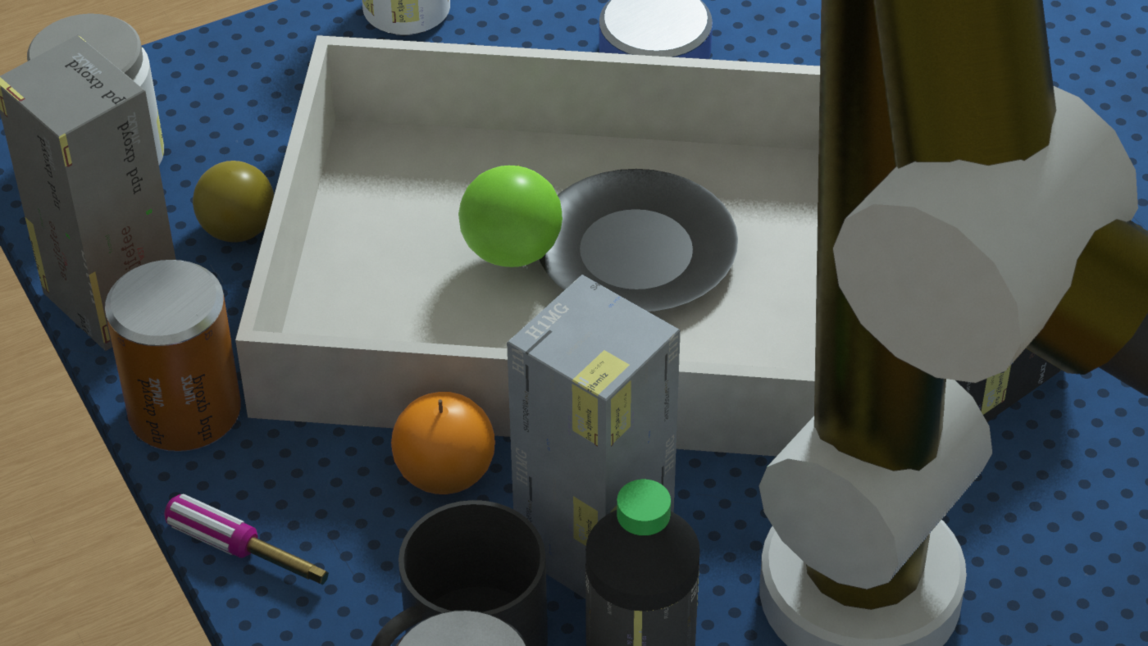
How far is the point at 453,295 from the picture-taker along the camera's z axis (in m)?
1.669

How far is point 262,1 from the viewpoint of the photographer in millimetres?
3290

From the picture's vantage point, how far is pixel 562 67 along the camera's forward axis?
5.688 feet

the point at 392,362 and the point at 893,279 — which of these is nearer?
the point at 893,279

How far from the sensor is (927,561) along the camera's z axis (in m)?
1.469

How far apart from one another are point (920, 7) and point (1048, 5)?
2.911 ft

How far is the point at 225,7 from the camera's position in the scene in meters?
3.281

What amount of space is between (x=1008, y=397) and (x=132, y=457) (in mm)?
572

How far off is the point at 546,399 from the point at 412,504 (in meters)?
0.197

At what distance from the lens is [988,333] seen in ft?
3.387

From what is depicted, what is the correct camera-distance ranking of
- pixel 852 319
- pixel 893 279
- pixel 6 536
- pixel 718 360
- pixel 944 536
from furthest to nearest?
pixel 6 536 > pixel 718 360 > pixel 944 536 > pixel 852 319 > pixel 893 279

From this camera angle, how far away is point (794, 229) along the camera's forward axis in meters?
1.710

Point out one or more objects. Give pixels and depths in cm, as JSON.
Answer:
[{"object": "can", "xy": [656, 28], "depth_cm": 181.2}]

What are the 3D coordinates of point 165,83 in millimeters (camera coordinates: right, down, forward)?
(-307, -180, 1826)

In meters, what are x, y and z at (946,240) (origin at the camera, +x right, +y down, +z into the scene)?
(0.156, -0.034, 1.014)

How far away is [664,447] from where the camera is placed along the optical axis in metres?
1.442

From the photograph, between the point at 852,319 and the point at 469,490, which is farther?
the point at 469,490

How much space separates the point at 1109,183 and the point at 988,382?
51.2 cm
